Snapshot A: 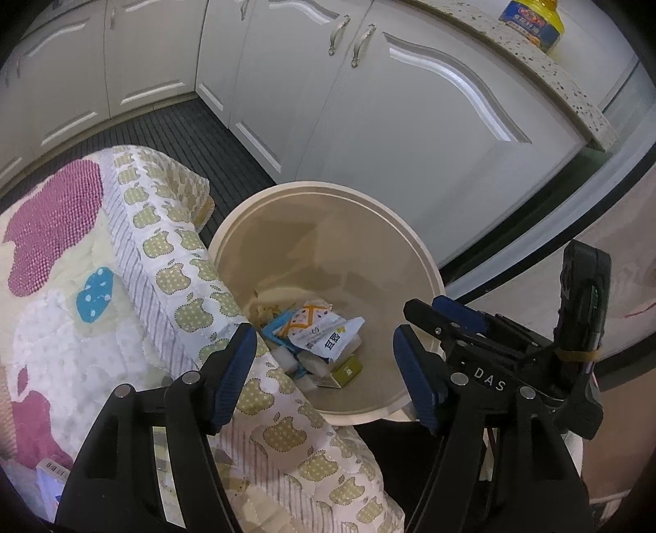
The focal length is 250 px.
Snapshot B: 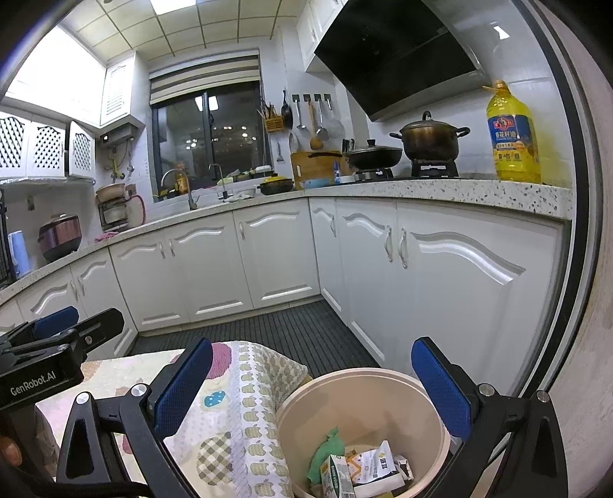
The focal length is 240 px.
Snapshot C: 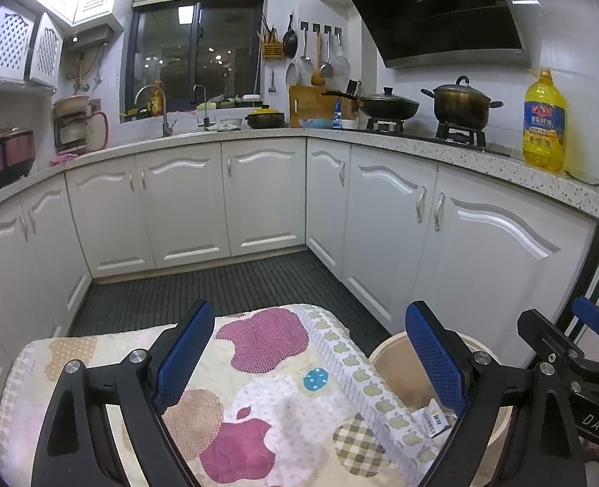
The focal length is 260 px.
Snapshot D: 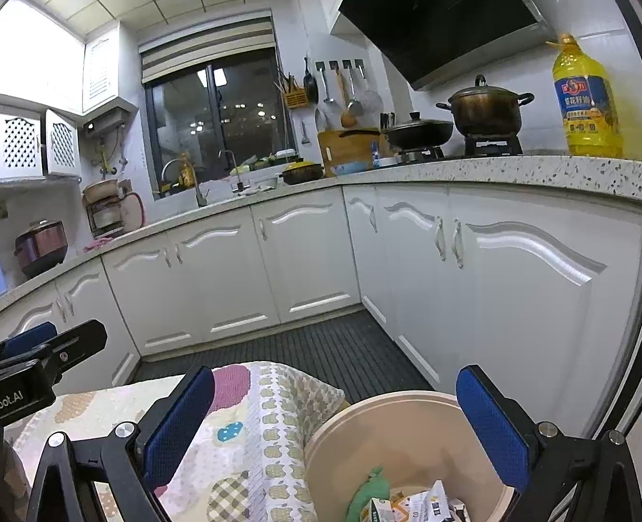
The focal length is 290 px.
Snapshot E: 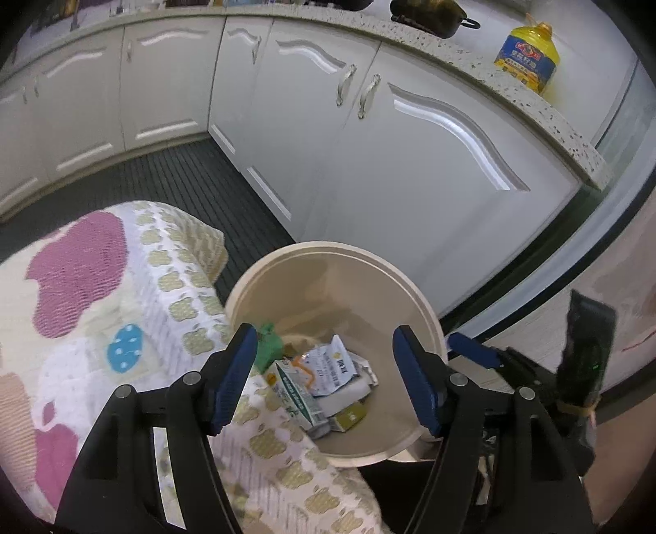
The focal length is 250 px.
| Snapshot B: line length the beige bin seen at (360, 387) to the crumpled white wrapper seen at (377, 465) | 0.17 m |
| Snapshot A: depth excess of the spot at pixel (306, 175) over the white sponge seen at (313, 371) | 0.34 m |
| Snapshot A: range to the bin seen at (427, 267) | 0.30 m |
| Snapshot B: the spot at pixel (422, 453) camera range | 0.28 m |
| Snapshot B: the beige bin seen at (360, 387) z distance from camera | 0.39 m |
